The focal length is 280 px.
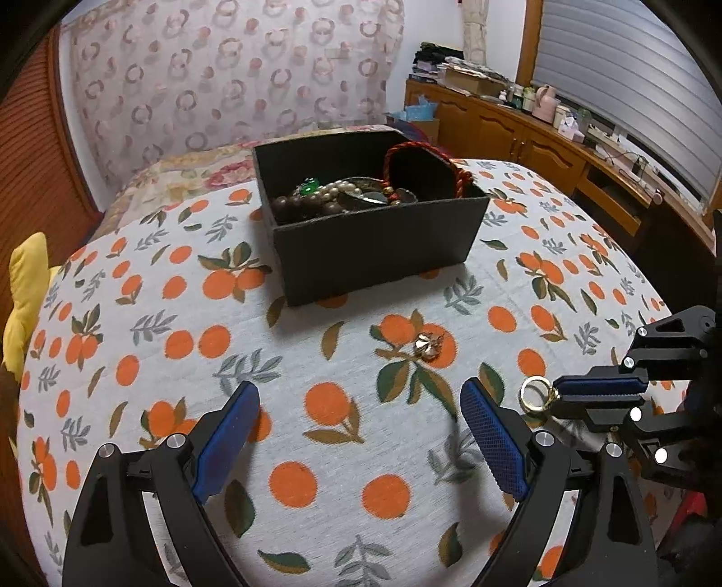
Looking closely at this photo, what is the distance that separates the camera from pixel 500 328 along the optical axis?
0.515 feet

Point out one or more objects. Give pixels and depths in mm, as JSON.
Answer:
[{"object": "small gold earring", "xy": [428, 346], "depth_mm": 143}, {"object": "black box", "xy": [375, 244], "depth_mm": 142}]

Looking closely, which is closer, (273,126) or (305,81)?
(305,81)

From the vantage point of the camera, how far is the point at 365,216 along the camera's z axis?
125 millimetres

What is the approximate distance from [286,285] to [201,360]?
6.4cm

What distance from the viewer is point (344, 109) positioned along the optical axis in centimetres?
165.9

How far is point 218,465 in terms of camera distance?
0.230 ft

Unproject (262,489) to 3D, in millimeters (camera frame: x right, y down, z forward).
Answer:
(-43, 79, 97)

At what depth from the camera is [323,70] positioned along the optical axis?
4.504 ft

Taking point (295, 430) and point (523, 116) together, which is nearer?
point (295, 430)

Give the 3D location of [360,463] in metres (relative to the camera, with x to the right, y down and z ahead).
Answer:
(0.000, 0.069, 0.108)

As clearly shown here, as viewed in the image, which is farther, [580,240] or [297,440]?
[580,240]

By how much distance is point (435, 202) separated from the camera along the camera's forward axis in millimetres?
133

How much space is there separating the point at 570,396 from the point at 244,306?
0.622 feet

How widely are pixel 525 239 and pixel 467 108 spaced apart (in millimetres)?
1659

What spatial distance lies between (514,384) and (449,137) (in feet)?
6.225

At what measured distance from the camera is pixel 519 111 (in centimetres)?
114.8

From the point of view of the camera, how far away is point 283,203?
0.560 ft
